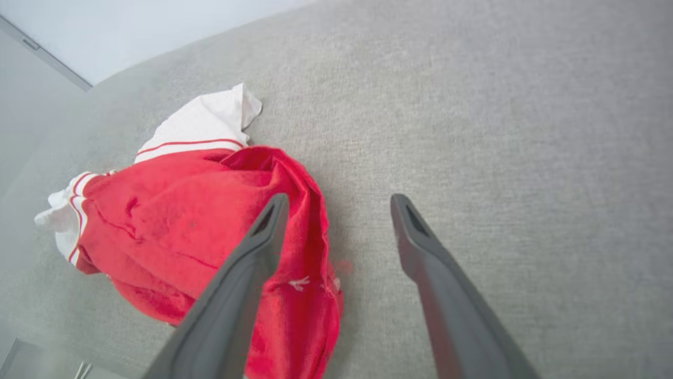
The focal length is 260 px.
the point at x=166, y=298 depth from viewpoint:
165 millimeters.
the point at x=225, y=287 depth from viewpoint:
68 millimeters.
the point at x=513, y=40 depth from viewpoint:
215 millimeters.
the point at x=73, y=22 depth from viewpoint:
641 millimeters.
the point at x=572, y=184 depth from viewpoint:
151 millimeters.
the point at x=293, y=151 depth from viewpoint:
225 millimeters.
